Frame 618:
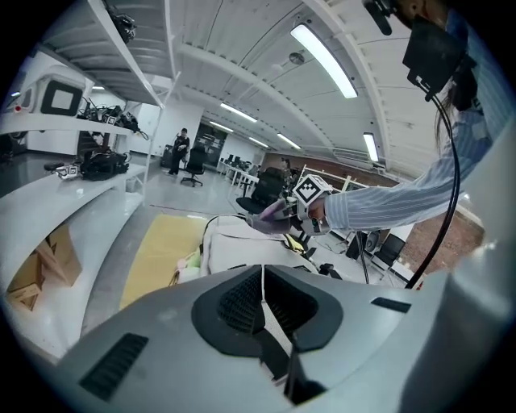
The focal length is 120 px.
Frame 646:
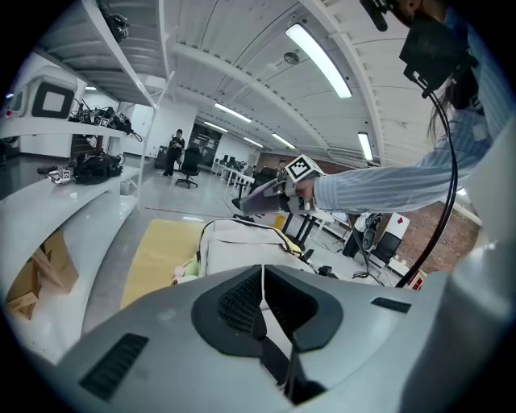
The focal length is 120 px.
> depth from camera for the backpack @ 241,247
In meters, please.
0.30 meters
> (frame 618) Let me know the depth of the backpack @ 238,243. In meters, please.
0.29 meters
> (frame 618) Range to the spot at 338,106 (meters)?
1.85 meters
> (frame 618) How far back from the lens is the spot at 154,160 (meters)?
3.48 meters
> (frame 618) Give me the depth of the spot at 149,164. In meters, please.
2.88 meters
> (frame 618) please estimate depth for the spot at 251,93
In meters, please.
2.51 meters
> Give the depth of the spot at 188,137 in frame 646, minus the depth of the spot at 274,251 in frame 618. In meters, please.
3.84 meters
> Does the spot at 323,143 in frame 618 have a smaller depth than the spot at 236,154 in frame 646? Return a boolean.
true
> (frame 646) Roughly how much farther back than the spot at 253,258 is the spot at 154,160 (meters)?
3.39 meters
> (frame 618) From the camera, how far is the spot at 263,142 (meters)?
5.13 meters
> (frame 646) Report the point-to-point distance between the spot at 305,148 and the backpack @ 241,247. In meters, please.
5.28 meters
